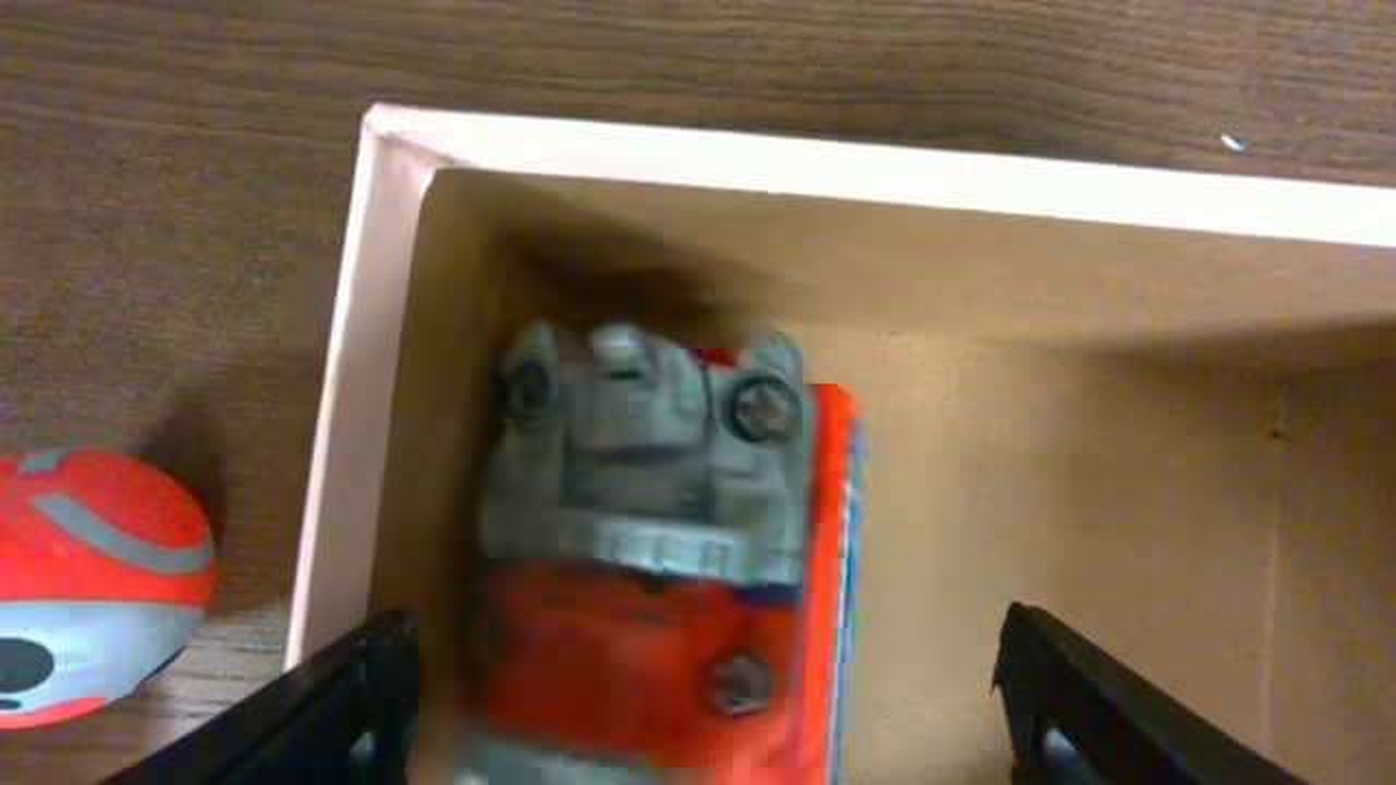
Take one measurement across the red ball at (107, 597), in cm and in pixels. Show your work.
True size ≈ 5.4 cm
Opposite edges: (107, 452), (107, 703)
Size in pixels = 703 - 452 = 251 px
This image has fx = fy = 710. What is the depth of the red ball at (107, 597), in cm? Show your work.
Depth = focal length × true size / size in pixels = 710 × 5.4 / 251 = 15.3 cm
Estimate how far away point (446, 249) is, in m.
0.107
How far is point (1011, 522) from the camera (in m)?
0.182
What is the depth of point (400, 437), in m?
0.101
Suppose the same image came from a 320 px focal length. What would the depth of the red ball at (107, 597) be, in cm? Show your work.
Depth = focal length × true size / size in pixels = 320 × 5.4 / 251 = 6.9 cm
